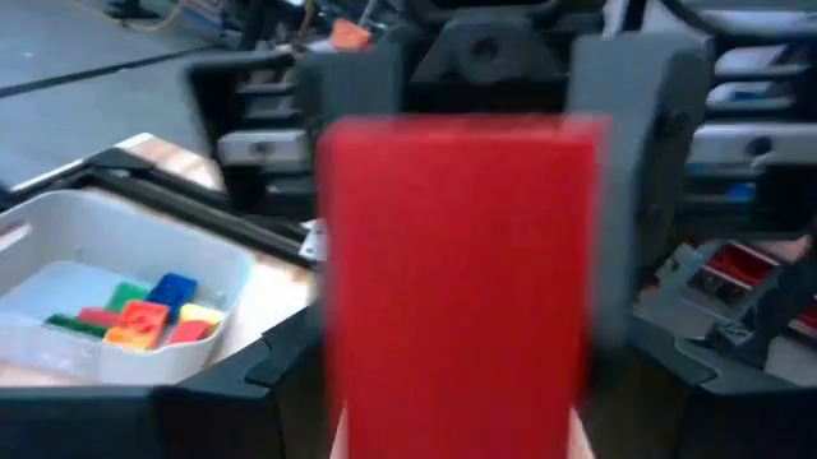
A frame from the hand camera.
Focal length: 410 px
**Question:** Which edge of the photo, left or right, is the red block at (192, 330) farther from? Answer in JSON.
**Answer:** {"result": "right"}

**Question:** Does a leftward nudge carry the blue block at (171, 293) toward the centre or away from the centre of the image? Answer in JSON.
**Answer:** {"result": "away from the centre"}

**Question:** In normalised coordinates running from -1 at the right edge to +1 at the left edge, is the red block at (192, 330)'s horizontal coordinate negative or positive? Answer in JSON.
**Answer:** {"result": "positive"}

